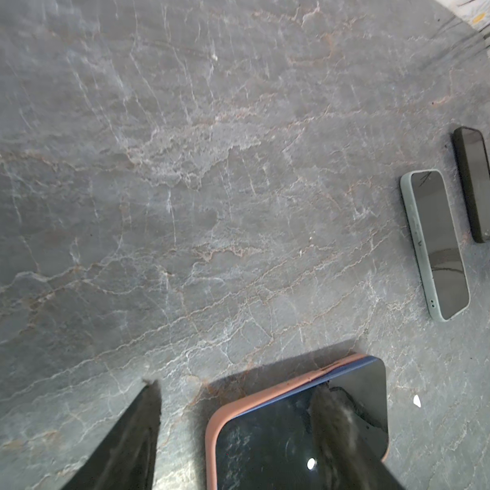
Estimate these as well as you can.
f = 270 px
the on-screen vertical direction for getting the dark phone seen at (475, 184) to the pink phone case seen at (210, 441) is down
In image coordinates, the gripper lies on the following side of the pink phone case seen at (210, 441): right.
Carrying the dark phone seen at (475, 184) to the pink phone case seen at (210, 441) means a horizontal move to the left in the frame.
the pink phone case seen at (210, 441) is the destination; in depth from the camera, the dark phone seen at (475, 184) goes closer
